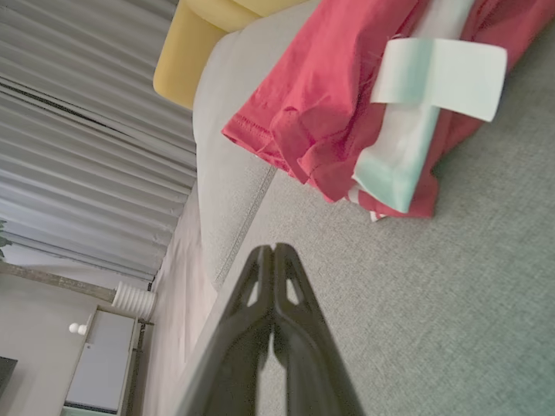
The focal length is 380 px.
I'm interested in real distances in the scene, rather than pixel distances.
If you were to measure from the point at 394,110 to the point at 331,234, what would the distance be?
9.3 cm

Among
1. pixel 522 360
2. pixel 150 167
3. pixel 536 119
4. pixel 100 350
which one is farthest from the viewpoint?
pixel 150 167

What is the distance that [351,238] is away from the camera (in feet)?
0.73

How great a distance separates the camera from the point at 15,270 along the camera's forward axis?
314.2 centimetres

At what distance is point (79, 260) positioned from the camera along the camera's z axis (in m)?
3.92

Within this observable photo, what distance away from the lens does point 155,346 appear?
2.74 m

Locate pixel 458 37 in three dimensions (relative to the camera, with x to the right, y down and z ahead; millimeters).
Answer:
(75, -71, 161)

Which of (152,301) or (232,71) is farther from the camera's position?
(152,301)

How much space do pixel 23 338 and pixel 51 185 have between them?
149.8 cm

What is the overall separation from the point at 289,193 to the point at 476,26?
0.658 ft

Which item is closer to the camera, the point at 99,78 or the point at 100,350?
the point at 100,350

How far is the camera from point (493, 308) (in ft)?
0.45

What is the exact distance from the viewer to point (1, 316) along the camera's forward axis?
2872 millimetres

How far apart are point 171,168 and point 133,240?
2.932 feet

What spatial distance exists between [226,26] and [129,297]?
7.923 ft

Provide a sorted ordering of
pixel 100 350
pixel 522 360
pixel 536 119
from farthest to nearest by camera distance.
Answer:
1. pixel 100 350
2. pixel 536 119
3. pixel 522 360

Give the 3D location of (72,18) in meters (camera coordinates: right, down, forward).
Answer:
(-1.710, -1.587, 3.169)

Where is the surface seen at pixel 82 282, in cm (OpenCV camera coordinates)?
(-175.2, 67.4, 333.5)

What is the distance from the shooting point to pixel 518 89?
0.16 metres

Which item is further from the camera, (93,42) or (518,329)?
(93,42)

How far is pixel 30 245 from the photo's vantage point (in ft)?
12.35

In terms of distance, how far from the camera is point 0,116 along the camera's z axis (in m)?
3.32

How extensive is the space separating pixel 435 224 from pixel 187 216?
350.6 cm
